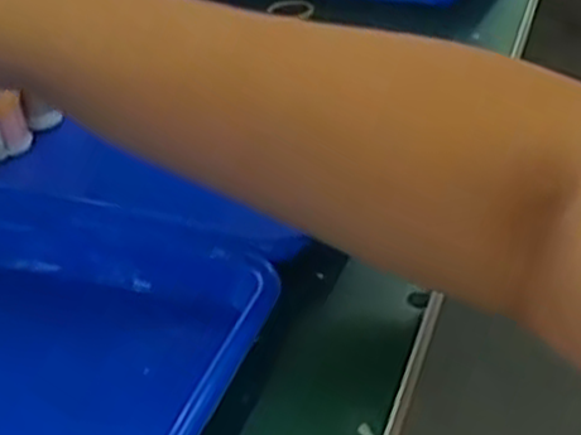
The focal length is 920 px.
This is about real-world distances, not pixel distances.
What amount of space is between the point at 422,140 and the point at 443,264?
2.16 inches

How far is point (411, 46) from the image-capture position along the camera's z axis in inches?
15.50

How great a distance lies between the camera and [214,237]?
1.553 feet

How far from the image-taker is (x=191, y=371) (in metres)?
0.434

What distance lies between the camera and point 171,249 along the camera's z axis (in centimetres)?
47.7

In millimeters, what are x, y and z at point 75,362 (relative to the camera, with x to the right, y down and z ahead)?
(-103, 69, 451)

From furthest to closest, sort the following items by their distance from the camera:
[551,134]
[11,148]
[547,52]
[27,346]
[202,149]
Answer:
[547,52] > [11,148] > [27,346] > [202,149] > [551,134]

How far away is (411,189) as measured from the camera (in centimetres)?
38.3

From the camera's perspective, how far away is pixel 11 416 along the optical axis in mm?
435

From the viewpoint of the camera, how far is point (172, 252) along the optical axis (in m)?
0.475

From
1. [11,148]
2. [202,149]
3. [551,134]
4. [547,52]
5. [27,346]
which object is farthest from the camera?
[547,52]

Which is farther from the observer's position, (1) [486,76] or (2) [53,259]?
(2) [53,259]

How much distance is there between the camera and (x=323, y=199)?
400 mm

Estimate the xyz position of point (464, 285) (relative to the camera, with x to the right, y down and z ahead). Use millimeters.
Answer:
(74, 29, 392)

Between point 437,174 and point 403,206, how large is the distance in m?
0.021

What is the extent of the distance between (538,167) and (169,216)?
0.206 m

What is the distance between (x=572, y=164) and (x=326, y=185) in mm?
104

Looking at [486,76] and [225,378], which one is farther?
[225,378]

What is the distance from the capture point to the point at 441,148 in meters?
0.373

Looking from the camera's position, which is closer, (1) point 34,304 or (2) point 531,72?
(2) point 531,72

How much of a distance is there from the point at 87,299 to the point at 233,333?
81mm

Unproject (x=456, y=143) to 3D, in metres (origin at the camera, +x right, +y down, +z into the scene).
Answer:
(0.068, -0.030, 0.371)
